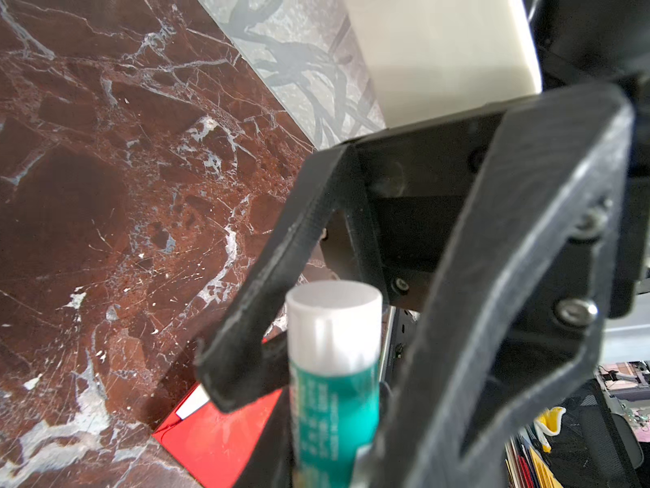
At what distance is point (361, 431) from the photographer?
2.38 inches

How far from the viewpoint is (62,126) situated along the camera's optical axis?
24.1 cm

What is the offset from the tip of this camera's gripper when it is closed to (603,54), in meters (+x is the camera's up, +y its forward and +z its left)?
(0.119, 0.005, -0.103)

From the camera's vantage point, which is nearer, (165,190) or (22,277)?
(22,277)

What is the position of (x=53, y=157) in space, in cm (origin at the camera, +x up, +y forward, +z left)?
(6.4, 22.7, 21.6)

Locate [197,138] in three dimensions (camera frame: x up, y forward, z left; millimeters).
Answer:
(119, 335, 152)

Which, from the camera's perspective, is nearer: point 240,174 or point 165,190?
point 165,190

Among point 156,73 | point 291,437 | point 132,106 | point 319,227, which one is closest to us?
point 291,437

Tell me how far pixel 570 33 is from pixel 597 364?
0.395 ft

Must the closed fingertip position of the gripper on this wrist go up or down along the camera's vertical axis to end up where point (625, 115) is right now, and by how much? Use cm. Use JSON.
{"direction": "up", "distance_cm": 7.3}

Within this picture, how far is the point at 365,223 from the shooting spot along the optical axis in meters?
0.106

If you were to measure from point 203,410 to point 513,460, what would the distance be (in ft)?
2.010

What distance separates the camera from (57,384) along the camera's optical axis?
0.180 m

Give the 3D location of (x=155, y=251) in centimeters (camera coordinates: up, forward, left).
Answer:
(-0.6, 25.1, 15.0)

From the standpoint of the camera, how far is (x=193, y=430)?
21.4cm

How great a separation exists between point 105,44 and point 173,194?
17.2 centimetres

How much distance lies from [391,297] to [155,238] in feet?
0.754

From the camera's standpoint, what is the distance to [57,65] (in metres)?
0.258

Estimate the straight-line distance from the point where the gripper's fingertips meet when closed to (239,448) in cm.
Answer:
19.0

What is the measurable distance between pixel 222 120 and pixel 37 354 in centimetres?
29.9

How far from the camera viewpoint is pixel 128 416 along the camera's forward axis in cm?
19.6

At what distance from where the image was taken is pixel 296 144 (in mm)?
478

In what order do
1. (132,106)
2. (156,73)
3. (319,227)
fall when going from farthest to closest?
(156,73)
(132,106)
(319,227)

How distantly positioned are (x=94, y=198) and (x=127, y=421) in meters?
0.164

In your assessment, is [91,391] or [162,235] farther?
[162,235]

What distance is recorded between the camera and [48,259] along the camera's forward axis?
201 millimetres

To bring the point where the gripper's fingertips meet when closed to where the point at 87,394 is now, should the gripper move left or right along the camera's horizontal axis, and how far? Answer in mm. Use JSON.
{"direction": "left", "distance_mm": 160}
